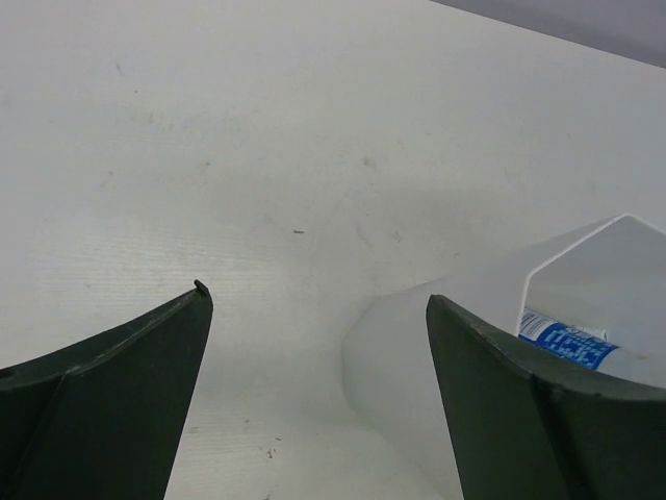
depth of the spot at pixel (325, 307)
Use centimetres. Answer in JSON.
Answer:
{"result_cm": 46.3}
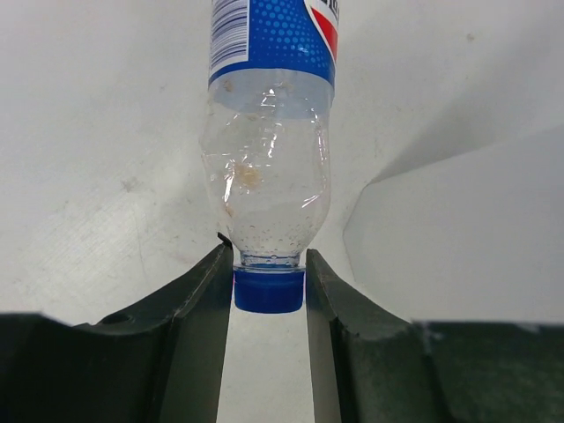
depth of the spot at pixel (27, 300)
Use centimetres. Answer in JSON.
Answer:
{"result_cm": 31.4}
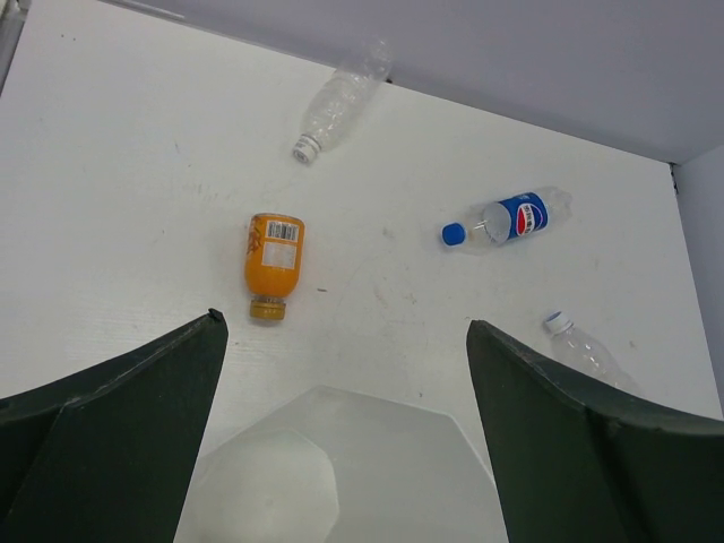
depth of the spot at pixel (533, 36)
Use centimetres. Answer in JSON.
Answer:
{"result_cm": 62.5}
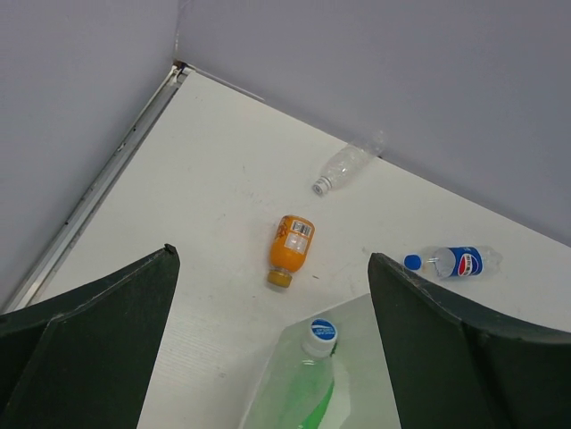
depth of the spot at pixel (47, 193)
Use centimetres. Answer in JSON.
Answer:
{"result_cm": 49.9}
